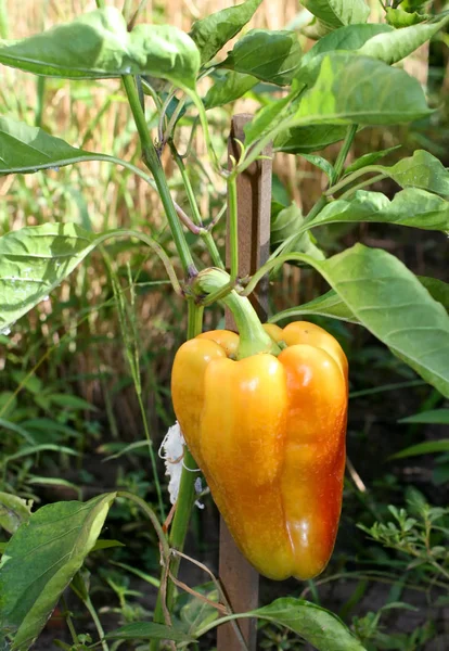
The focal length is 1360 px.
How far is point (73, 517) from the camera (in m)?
0.660
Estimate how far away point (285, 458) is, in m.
0.634
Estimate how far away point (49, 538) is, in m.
0.653
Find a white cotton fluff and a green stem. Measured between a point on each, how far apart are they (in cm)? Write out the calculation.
White cotton fluff: pixel (172, 458), depth ~ 70.0 cm
Green stem: pixel (157, 177), depth ~ 63.9 cm
Gap in the image plane ~ 13.8 cm
Depth gap = 70.0 - 63.9 = 6.1 cm
Total distance = sqrt(gap in the image plane**2 + depth gap**2) = sqrt(13.8**2 + 6.1**2) = 15.1 cm
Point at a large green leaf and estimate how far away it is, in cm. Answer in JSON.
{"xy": [306, 624], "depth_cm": 65.6}
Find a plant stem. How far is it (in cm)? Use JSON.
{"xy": [182, 495], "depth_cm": 68.8}
